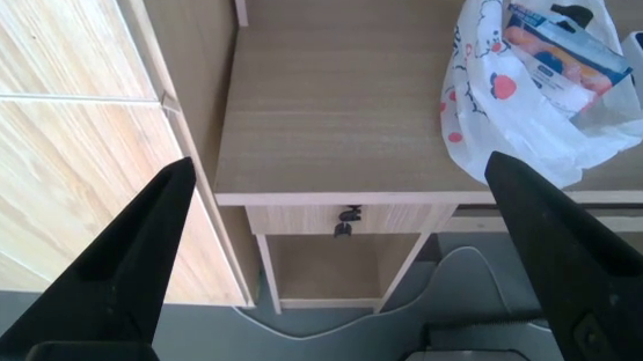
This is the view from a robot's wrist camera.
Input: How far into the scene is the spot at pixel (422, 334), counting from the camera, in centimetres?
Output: It's roughly 107.4 cm from the lens.
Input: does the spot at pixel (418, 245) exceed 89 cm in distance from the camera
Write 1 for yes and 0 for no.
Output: 0
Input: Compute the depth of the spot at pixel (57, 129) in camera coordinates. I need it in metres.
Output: That's 0.427 m.
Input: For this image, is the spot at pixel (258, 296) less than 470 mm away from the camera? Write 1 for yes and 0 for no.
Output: 0
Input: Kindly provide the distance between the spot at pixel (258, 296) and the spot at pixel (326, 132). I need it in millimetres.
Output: My estimate is 737 mm.
